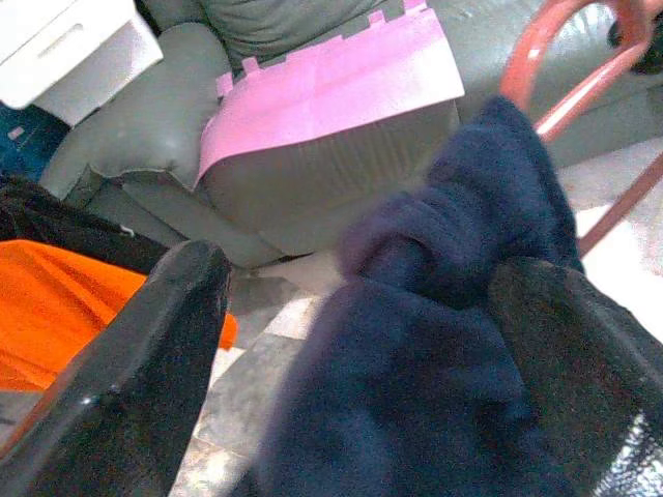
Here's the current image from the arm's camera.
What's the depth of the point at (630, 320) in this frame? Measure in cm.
7.0 centimeters.

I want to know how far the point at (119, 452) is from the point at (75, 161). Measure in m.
Somewhere around 1.015 meters.

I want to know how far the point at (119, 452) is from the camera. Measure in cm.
Estimated at 5.7 centimeters.

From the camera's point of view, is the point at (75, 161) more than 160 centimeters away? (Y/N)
N

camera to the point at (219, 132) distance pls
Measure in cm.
Around 89.1 centimeters.

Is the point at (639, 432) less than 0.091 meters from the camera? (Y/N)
Y

